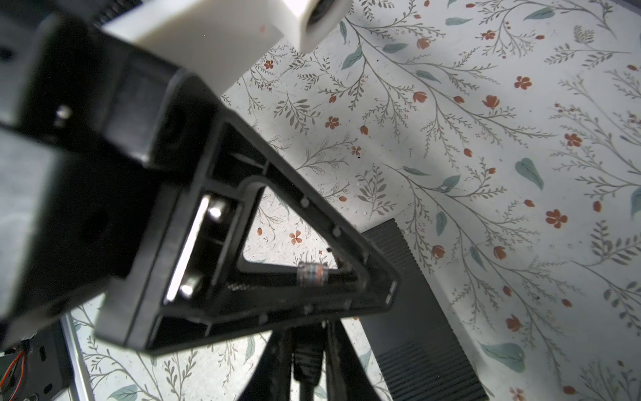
Scanning the gripper right-to-left across the camera view, does it line up with the switch before or after crossing where it is now? Format: JSON
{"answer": "before"}
If a flash went off at the camera, which object would its light reach last, the plug or the switch? Format: JSON
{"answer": "the switch"}
If the arm is centered on the plug and needs to be centered on the switch, does it move left or right in the camera view? Format: JSON
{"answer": "right"}
